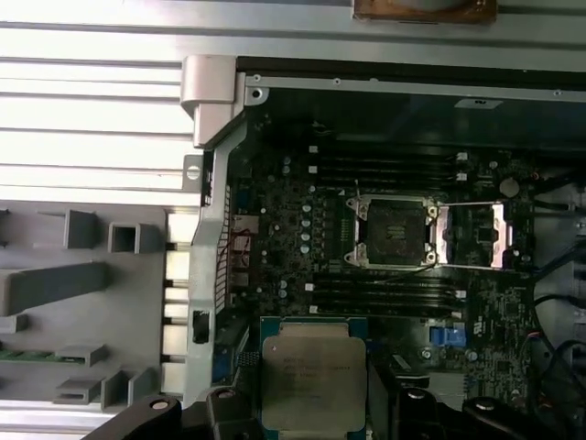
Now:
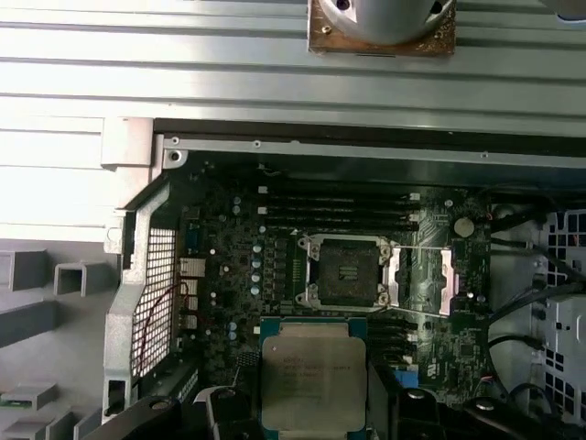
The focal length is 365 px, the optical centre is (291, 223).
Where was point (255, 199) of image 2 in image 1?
[304, 160]
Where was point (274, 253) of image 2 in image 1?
[322, 213]
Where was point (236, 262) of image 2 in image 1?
[285, 222]
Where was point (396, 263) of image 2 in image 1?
[444, 222]
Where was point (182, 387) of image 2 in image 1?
[240, 340]
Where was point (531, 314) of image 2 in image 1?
[573, 276]
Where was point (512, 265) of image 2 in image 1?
[554, 226]
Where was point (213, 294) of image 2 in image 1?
[264, 252]
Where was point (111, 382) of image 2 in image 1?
[195, 313]
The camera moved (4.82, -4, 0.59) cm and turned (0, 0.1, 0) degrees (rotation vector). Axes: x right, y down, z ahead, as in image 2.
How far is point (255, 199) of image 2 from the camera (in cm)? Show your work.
Match in image 1: (304, 160)
Lens distortion: small
With the camera's turn undone = (304, 160) rotated by (0, -0.1, 0) degrees = (303, 160)
Disparity in x = 303 - 255 = 48 px
Pixels from centre = 303 - 291 = 12 px
Depth = (focal length · move right - pixels from centre · move ahead) / disparity = (365 · 4.82 - 12 · 0.59) / 48 = (1759.3 - 7.08) / 48 = 1752.22 / 48 = 36.5 cm
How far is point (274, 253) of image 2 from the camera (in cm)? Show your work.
Match in image 1: (322, 213)
Lens distortion: small
With the camera's turn undone = (322, 213) rotated by (0, -0.1, 0) degrees = (321, 213)
Disparity in x = 321 - 274 = 47 px
Pixels from centre = 321 - 291 = 30 px
Depth = (focal length · move right - pixels from centre · move ahead) / disparity = (365 · 4.82 - 30 · 0.59) / 47 = (1759.3 - 17.7) / 47 = 1741.6 / 47 = 37.1 cm
